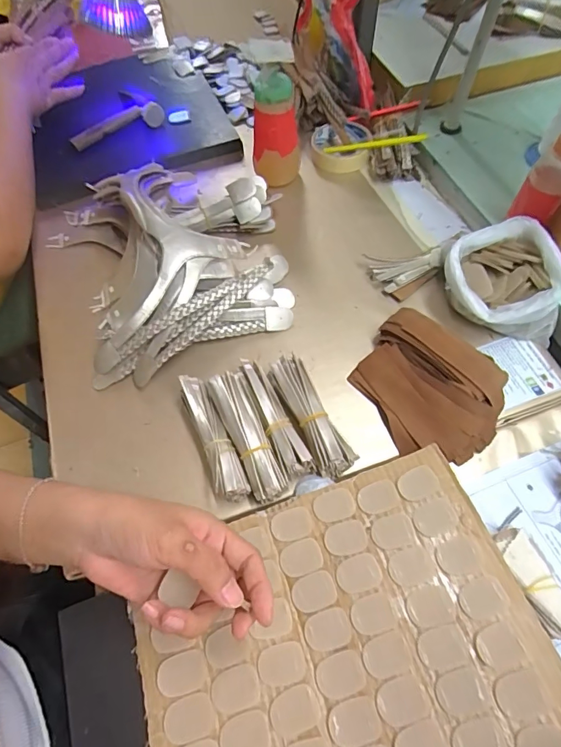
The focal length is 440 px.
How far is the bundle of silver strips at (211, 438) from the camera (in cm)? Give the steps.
Edge pixels: (188, 376), (236, 502)
True span ≈ 12.9 cm
Apparent span = √((236 − 188)² + (502 − 376)²) = 135 px
Depth = focal length × true span ÷ apparent span = 440 × 12.9 ÷ 135 = 42.0 cm
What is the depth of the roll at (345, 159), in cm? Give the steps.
Edge pixels: (310, 152), (368, 152)
True span ≈ 8.3 cm
Apparent span = 368 − 310 = 58 px
Depth = focal length × true span ÷ apparent span = 440 × 8.3 ÷ 58 = 63.0 cm
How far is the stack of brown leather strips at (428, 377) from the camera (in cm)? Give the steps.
Edge pixels: (361, 360), (490, 444)
True span ≈ 15.4 cm
Apparent span = √((490 − 361)² + (444 − 360)²) = 154 px
Depth = focal length × true span ÷ apparent span = 440 × 15.4 ÷ 154 = 44.0 cm
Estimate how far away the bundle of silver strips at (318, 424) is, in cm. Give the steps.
Edge pixels: (277, 360), (345, 473)
True span ≈ 12.9 cm
Apparent span = √((345 − 277)² + (473 − 360)²) = 132 px
Depth = focal length × true span ÷ apparent span = 440 × 12.9 ÷ 132 = 43.0 cm
